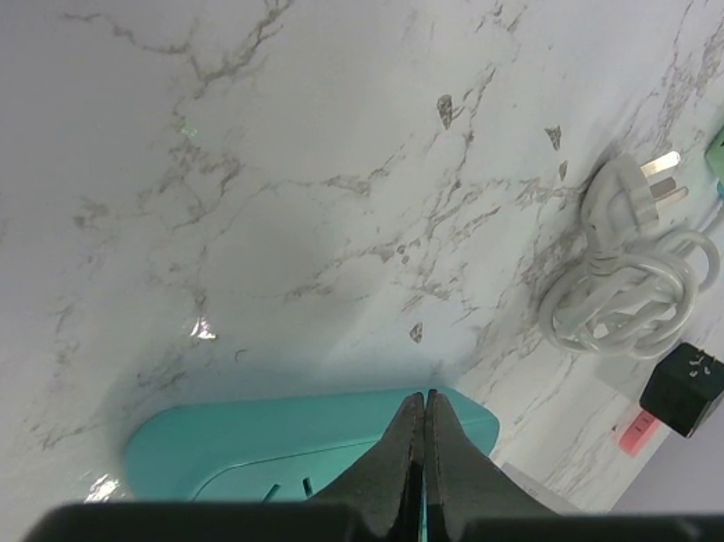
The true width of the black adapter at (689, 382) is 2.5 inches.
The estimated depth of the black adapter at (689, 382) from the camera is 20.2 inches.
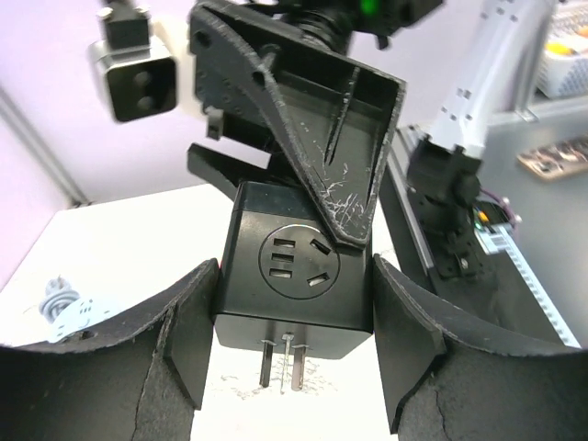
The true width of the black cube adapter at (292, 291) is 2.2 inches.
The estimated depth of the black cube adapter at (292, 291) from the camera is 5.1 inches.
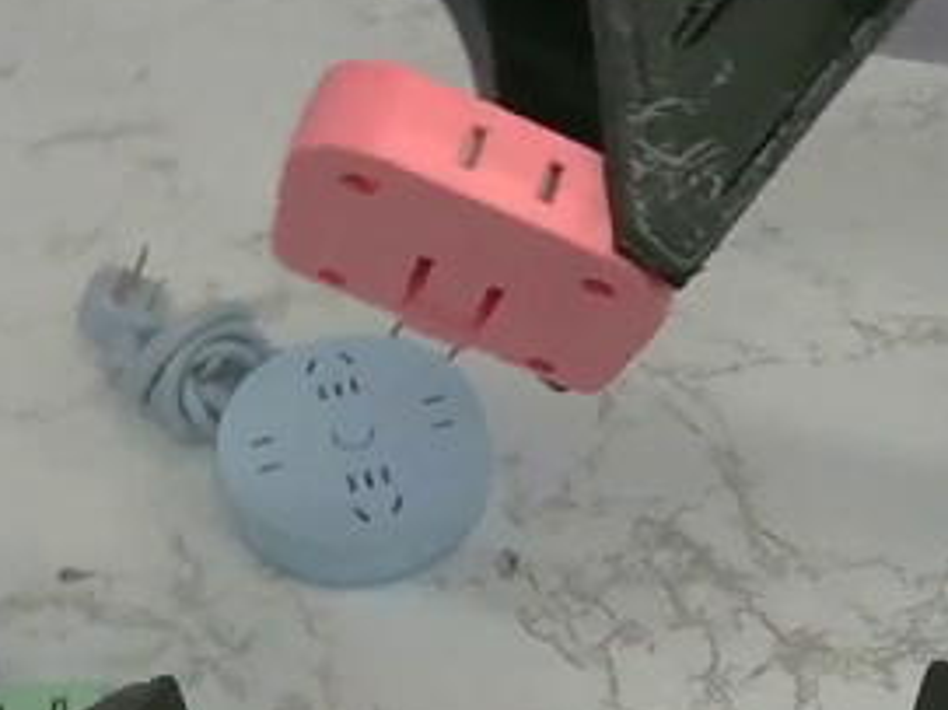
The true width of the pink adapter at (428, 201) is 2.5 inches.
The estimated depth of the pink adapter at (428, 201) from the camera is 8.4 inches.
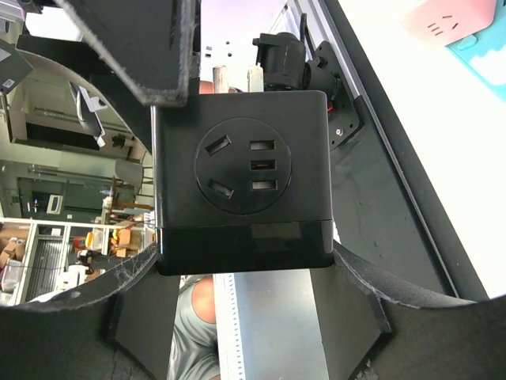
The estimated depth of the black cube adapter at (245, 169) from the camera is 4.0 inches.
